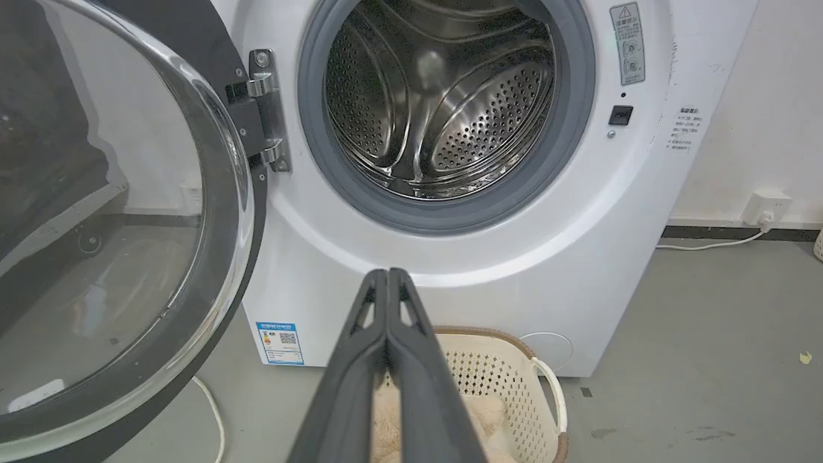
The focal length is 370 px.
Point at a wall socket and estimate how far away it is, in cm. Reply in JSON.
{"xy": [772, 202], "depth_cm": 97.5}
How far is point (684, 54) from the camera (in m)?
0.356
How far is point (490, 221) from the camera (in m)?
0.503
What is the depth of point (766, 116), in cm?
87.7
